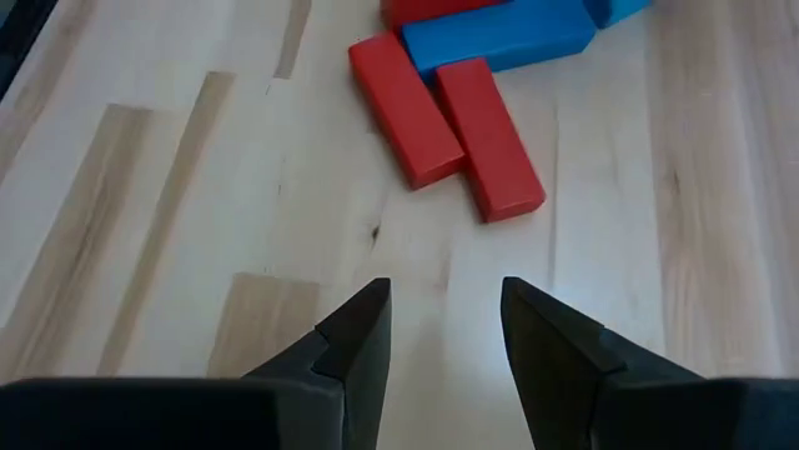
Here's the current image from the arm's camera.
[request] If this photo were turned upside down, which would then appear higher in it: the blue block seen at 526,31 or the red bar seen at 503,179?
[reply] the red bar
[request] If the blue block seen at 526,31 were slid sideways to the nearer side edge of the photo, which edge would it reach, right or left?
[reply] right
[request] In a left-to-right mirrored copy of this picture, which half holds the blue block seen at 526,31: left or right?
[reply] left
